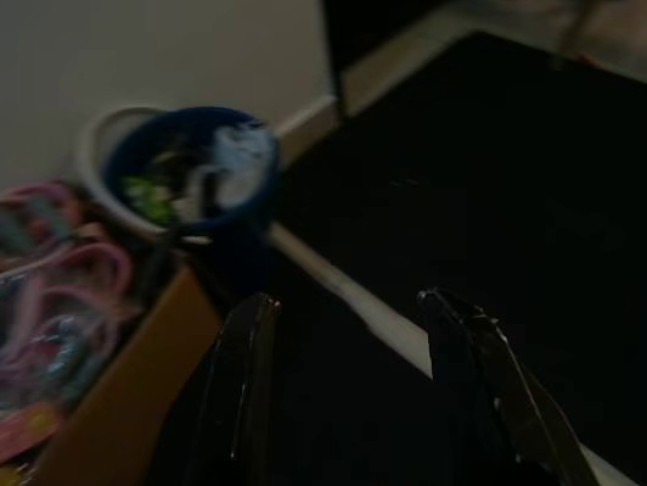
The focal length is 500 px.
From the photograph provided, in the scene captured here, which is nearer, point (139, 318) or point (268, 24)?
point (139, 318)

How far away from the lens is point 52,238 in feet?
2.297

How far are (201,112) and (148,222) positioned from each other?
262 millimetres

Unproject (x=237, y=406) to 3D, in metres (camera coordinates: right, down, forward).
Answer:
(-0.012, 0.024, 0.072)

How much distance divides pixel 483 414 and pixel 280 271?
96.1cm

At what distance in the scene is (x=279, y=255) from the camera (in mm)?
1053

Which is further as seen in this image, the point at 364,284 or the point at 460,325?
the point at 364,284

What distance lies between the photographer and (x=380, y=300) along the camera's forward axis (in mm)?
960

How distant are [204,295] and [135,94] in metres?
0.386

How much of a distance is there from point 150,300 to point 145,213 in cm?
16.9

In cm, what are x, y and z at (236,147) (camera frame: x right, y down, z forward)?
(-15.1, -16.5, 86.8)

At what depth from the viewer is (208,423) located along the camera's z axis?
0.230 feet

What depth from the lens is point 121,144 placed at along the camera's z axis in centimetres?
87.0

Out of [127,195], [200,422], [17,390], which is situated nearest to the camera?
[200,422]

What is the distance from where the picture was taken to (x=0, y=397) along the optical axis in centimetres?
59.6

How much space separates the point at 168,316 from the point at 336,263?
1.389ft

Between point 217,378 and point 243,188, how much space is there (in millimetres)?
768

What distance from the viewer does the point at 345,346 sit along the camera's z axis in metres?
0.916

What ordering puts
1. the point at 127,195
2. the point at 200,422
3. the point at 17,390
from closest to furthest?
the point at 200,422
the point at 17,390
the point at 127,195

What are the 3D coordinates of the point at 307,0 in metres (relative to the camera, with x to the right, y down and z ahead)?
(-0.033, -0.483, 0.997)

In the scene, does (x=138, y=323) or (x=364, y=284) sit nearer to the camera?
(x=138, y=323)

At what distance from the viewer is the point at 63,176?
86.1cm

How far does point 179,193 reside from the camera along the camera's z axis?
0.850 m
